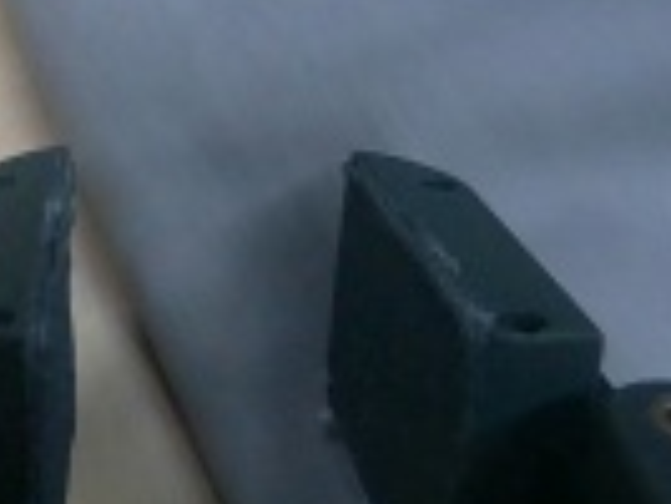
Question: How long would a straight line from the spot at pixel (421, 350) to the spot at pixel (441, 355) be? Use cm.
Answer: 0.3 centimeters

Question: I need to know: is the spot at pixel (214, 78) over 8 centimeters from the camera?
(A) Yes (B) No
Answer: A

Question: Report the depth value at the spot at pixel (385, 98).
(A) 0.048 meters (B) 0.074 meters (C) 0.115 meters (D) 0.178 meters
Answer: C

